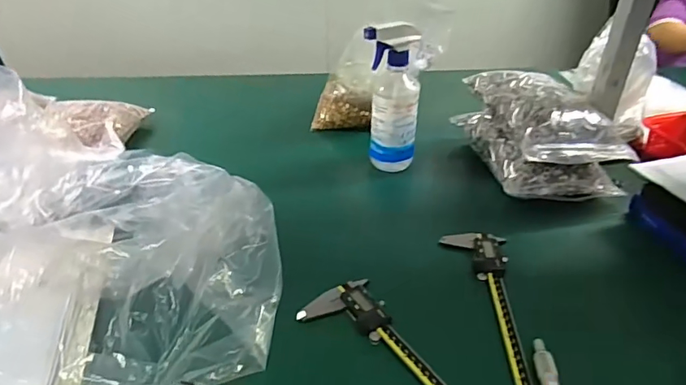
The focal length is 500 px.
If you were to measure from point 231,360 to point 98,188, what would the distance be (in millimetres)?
376

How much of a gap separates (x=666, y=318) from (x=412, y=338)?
1.027ft

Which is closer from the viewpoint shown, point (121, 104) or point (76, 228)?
point (76, 228)

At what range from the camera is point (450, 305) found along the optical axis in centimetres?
70.0

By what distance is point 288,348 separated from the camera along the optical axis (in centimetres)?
58.0

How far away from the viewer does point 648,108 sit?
0.94 metres

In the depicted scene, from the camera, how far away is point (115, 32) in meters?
2.33

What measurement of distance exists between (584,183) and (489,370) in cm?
29.1

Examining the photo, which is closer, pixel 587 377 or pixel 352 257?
pixel 587 377

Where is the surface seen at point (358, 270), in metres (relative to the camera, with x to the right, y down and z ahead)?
(0.024, 0.117, 0.752)

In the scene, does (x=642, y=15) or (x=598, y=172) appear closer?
(x=642, y=15)

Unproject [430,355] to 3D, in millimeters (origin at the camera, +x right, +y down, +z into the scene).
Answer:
(122, 228, 698)

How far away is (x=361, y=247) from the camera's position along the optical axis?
0.78 m

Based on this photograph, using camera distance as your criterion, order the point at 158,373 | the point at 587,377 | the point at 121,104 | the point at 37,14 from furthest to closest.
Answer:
the point at 37,14 → the point at 121,104 → the point at 587,377 → the point at 158,373

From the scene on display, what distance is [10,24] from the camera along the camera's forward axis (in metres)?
1.98

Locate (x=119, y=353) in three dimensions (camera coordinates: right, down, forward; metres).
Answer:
(-0.198, 0.143, 0.440)

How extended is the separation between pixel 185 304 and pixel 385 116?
16.40 inches

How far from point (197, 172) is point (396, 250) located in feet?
1.04

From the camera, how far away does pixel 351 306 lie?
21.02 inches

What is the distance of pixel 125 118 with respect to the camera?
859mm

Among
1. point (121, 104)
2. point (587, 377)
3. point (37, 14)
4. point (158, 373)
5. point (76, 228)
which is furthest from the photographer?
point (37, 14)

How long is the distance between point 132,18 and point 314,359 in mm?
2251

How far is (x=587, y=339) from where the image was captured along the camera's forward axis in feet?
2.00
